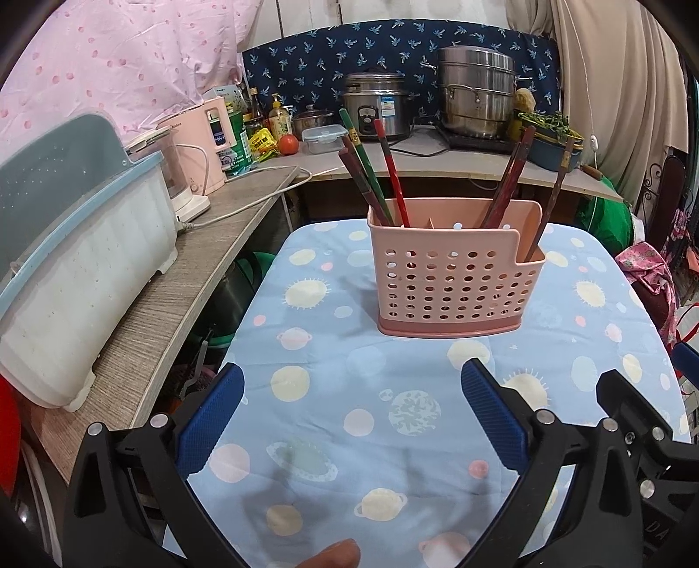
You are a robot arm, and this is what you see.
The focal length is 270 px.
Input: quick check: the surface at (465, 220) or the surface at (415, 472) closer to cam?
Output: the surface at (415, 472)
Input: What distance is the surface at (502, 413) from the camera at? Give it in millimetres. Roughly is fine. Say it as you would aloud.
Output: seventy-one millimetres
Input: Calculate the distance from the surface at (195, 344) to the surface at (452, 306). Give it in millimetres. Roughly is fine. Say it as you would aloud.
Output: five hundred fifty-one millimetres
